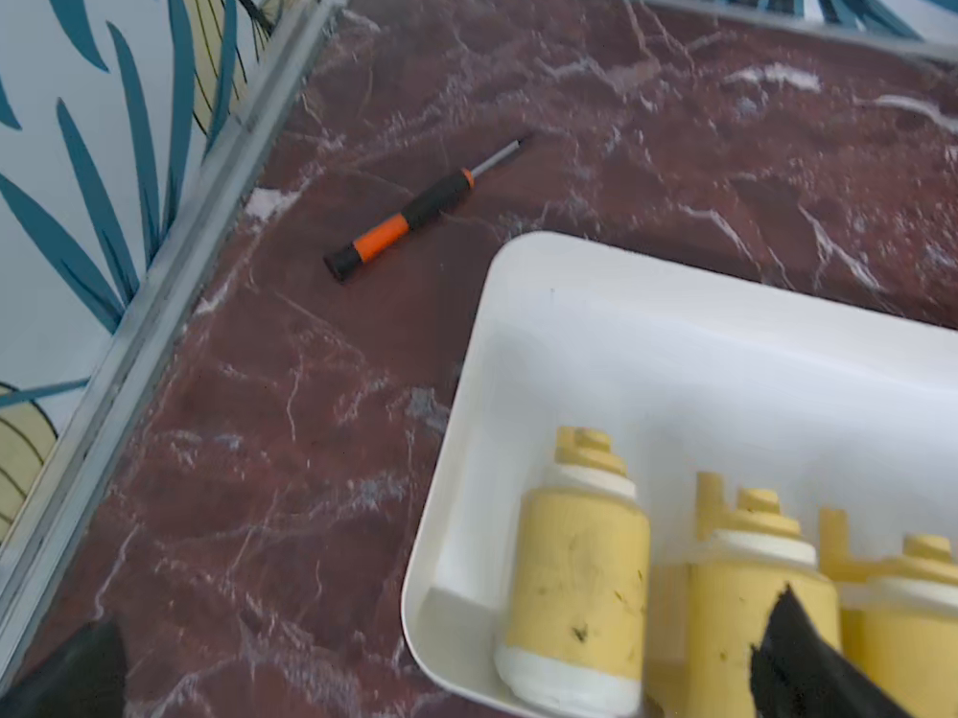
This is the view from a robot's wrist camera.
**If we only count the gripper's forward direction, how far is the yellow tray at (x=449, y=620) from the fingertips? (Unit: cm) Return JSON.**
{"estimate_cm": 12.6}

**how far in front of the tool tip is the small orange-and-black screwdriver, along the approach
(Unit: cm) Return JSON.**
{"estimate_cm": 27.4}

**Checking alignment with the small orange-and-black screwdriver: does the arm go left or right? Return JSON.**
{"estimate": "left"}

